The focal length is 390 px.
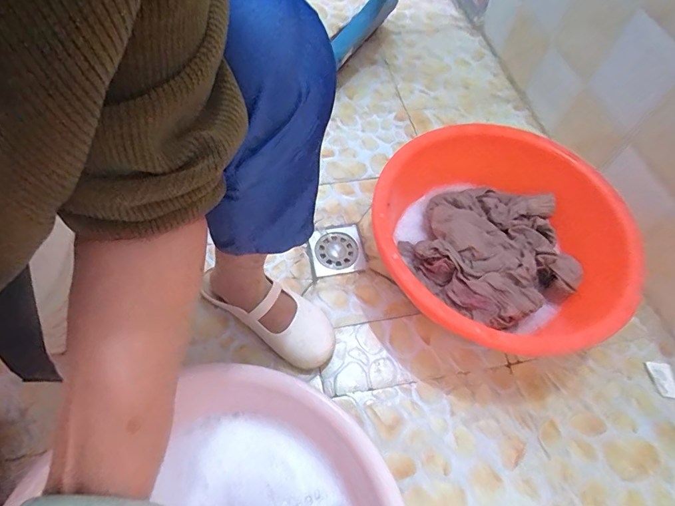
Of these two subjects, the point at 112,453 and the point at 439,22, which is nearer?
the point at 112,453

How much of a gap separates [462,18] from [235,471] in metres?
1.248

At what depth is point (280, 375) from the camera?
450 mm

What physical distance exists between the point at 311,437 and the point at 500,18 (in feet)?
3.572

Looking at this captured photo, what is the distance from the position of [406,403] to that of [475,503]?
15.2cm

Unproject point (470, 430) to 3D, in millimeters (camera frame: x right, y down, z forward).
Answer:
(197, 263, 583)

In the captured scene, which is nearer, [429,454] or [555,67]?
[429,454]

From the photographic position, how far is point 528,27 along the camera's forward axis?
95.5 cm

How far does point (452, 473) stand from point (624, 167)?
0.654m

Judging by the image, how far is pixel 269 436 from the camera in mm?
499

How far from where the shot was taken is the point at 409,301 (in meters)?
0.675

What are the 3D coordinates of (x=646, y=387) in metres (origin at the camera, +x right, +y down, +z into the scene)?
(0.488, 0.213, 0.622)

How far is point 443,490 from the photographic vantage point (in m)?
0.536

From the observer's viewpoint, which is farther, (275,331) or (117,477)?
(275,331)

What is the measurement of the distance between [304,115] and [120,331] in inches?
7.60

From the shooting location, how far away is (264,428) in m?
0.503

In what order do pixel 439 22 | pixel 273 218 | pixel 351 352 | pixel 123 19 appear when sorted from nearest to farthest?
1. pixel 123 19
2. pixel 273 218
3. pixel 351 352
4. pixel 439 22

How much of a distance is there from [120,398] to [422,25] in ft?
3.917

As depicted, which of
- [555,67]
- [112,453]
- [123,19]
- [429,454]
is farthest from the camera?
[555,67]

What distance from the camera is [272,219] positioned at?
42.3cm

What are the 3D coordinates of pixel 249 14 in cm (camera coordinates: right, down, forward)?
(-5.8, -15.7, 26.0)

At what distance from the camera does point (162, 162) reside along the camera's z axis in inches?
8.86

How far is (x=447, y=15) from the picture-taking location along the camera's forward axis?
1.147 meters
